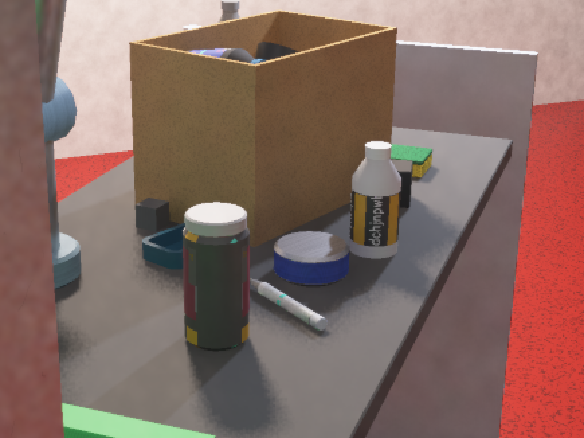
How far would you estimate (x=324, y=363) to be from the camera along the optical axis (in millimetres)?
1019

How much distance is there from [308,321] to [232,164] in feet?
0.858

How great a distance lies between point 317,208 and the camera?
137.5 cm

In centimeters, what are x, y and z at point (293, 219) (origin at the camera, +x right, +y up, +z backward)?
(0.2, -0.1, -133.6)

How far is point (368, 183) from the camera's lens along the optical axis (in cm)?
122.8

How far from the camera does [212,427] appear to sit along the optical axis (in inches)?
35.79

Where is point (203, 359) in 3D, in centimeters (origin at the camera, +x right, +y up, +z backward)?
(-8.4, -13.4, -102.1)

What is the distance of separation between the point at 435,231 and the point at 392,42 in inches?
10.59

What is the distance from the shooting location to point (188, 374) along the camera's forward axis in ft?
3.262

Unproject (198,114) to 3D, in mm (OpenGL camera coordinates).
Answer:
(-112, 124, -1279)

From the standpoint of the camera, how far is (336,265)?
1177mm

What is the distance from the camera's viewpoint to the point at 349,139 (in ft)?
4.587

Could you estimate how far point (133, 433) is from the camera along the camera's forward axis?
1.814ft

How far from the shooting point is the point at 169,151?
4.349ft

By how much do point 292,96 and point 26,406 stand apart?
3.136 feet
